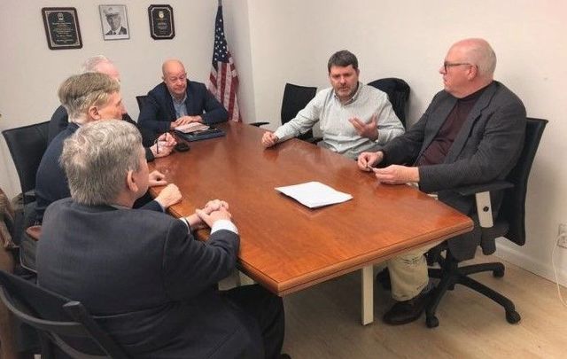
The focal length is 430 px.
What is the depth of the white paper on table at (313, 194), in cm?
168.7
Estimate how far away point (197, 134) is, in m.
2.875
